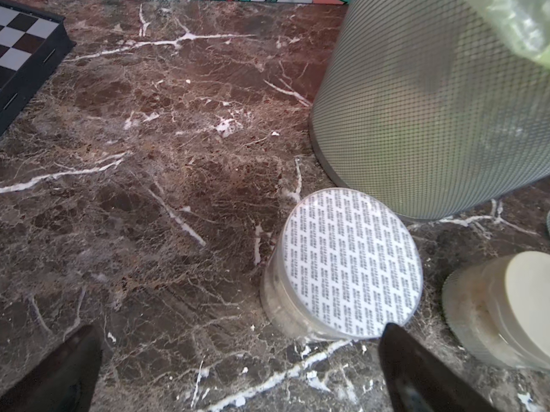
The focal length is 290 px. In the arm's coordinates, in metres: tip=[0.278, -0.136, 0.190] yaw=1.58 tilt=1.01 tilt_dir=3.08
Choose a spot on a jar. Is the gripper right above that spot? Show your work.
Jar: pixel (525, 313)
Where the gripper would land: (213, 350)
Offset right in the picture ≈ 0.221 m
Offset up in the picture ≈ 0.020 m
Picture right, in the arm's axes = (cos(yaw), sin(yaw)) = (cos(1.58), sin(1.58)) = (-0.009, 1.000)
Picture up, in the arm's axes = (-sin(yaw), cos(yaw)) = (-1.000, -0.009)
Move = offset right * picture right + offset up * picture up = 0.221 * (-0.009, 1.000) + 0.020 * (-1.000, -0.009) = (-0.022, 0.221) m
Target = tip + move = (0.278, -0.136) + (-0.022, 0.221) = (0.256, 0.085) m
Distance to move = sqrt((-0.022)^2 + 0.221^2) = 0.222 m
Lined up (within 0.02 m)? 0.222 >= 0.02, so no
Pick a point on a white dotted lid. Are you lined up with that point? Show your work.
White dotted lid: pixel (352, 266)
Where the gripper would land: (213, 350)
Offset right in the picture ≈ 0.072 m
Offset up in the picture ≈ 0.036 m
Picture right, in the arm's axes = (cos(yaw), sin(yaw)) = (cos(1.58), sin(1.58)) = (-0.009, 1.000)
Picture up, in the arm's axes = (-sin(yaw), cos(yaw)) = (-1.000, -0.009)
Move = offset right * picture right + offset up * picture up = 0.072 * (-0.009, 1.000) + 0.036 * (-1.000, -0.009) = (-0.037, 0.072) m
Target = tip + move = (0.278, -0.136) + (-0.037, 0.072) = (0.241, -0.064) m
Distance to move = sqrt((-0.037)^2 + 0.072^2) = 0.081 m
Lined up (within 0.02 m)? 0.081 >= 0.02, so no
